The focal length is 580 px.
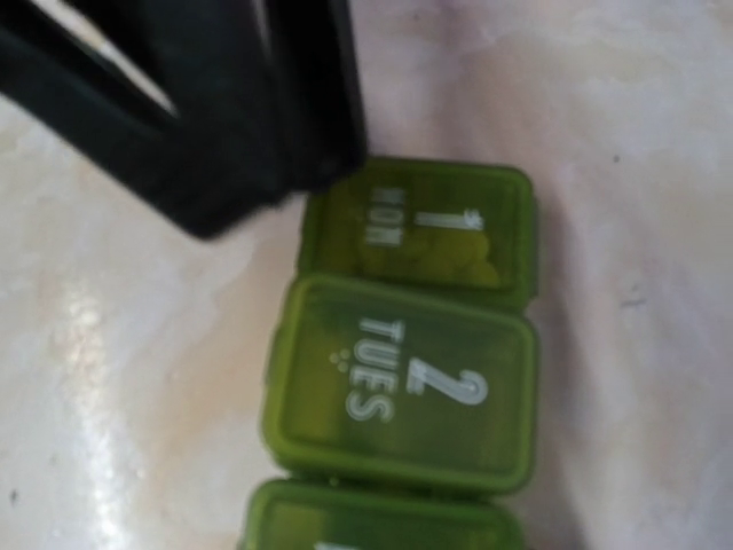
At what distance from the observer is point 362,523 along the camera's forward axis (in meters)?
0.078

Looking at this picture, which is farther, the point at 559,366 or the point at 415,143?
the point at 415,143

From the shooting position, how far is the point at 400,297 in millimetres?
87

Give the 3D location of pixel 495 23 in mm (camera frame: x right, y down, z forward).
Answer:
(37, -70, 153)

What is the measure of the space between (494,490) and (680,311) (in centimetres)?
6.5

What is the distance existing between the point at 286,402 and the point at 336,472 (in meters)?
0.012

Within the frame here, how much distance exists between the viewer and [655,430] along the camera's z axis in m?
0.106

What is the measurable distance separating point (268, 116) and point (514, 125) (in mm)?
94

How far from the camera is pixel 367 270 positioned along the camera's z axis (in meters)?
0.096

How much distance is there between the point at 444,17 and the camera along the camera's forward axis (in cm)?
15.5

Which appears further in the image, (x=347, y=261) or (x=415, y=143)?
(x=415, y=143)

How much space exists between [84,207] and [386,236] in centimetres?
8.4

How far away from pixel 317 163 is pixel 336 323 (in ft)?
0.081

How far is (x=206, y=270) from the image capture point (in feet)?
0.419

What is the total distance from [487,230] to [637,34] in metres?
0.096

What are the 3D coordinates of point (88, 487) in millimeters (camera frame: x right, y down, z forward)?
(-56, 43, 109)

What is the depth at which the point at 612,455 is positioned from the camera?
105mm

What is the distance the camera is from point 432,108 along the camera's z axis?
142 mm

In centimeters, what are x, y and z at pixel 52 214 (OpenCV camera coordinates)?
(-7.8, -1.5, 13.8)

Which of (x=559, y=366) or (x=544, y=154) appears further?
(x=544, y=154)

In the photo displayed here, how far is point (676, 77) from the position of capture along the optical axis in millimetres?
141
